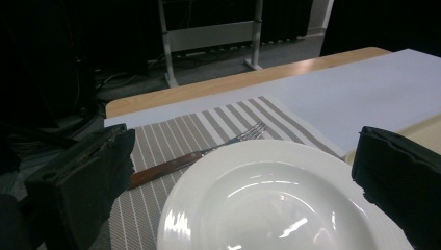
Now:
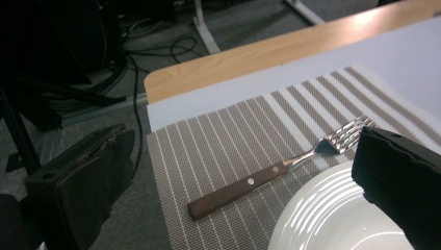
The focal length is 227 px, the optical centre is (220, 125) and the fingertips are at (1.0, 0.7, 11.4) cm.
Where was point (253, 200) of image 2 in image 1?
[175, 176]
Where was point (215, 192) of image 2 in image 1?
[146, 170]
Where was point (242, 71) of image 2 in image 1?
[186, 100]
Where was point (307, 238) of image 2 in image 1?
[200, 188]
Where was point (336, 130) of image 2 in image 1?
[243, 132]
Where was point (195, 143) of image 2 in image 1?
[137, 142]
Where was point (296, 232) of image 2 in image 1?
[192, 185]
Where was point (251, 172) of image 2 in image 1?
[176, 157]
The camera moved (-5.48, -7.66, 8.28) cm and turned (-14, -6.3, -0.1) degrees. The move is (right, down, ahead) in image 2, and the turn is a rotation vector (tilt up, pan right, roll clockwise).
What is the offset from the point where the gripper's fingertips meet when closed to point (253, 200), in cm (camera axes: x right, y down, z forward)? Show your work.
Same point in image 1: (175, 176)
Lens distortion: small
Corrected for the turn = (175, 176) rotated by (14, 6.3, 0.1) degrees = (201, 119)
Parallax in y = 119 - 200 = -81 px
Pixels from centre = 119 - 125 = -6 px
Depth = (focal length * move down - pixels from centre * move ahead) / parallax = (227 * (-7.66) - (-6) * 8.28) / (-81) = (-1738.82 - (-49.68)) / (-81) = -1689.14 / (-81) = 20.9 cm
Right of the camera = (x - centre x) * depth / focal length = (253 - 220) * 20.9 / 227 = 3.0 cm
Down from the camera = (y - centre y) * depth / focal length = (200 - 125) * 20.9 / 227 = 6.9 cm
Offset = (right, down, depth) - fingertips = (3.0, 6.9, 20.9) - (1.0, 0.7, 11.4) = (2.0, 6.2, 9.5) cm
Would the fingertips close on that exact spot? no
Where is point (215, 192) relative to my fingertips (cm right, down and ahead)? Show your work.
Same point in image 1: (146, 170)
Lens distortion: small
Corrected for the turn = (146, 170) rotated by (14, 6.3, 0.1) degrees = (174, 113)
Parallax in y = 113 - 192 = -79 px
Pixels from centre = 113 - 125 = -12 px
Depth = (focal length * move down - pixels from centre * move ahead) / parallax = (227 * (-7.66) - (-12) * 8.28) / (-79) = (-1738.82 - (-99.36)) / (-79) = -1639.46 / (-79) = 20.8 cm
Right of the camera = (x - centre x) * depth / focal length = (215 - 220) * 20.8 / 227 = -0.5 cm
Down from the camera = (y - centre y) * depth / focal length = (192 - 125) * 20.8 / 227 = 6.1 cm
Offset = (right, down, depth) - fingertips = (-0.5, 6.1, 20.8) - (1.0, 0.7, 11.4) = (-1.5, 5.4, 9.4) cm
Would the fingertips close on that exact spot? no
